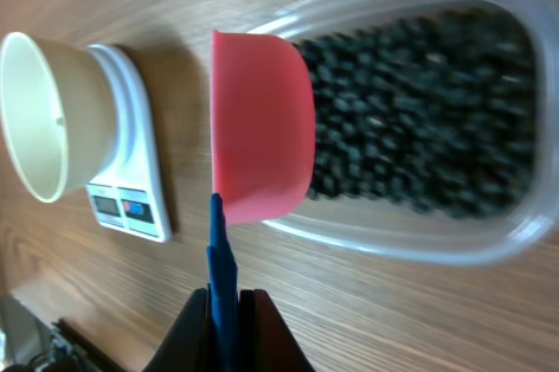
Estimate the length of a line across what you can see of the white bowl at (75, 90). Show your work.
True size: about 14.0 cm
Edges: (38, 38), (76, 189)
Size in pixels = sqrt((76 - 38)^2 + (189 - 38)^2) = 156 px
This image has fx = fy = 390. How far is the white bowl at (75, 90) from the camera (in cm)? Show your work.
Depth = focal length * true size / size in pixels = 390 * 14.0 / 156 = 35.0 cm
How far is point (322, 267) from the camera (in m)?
0.294
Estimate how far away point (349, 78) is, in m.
0.198
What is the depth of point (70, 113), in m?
0.328
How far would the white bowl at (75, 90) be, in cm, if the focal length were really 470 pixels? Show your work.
Depth = focal length * true size / size in pixels = 470 * 14.0 / 156 = 42.2 cm
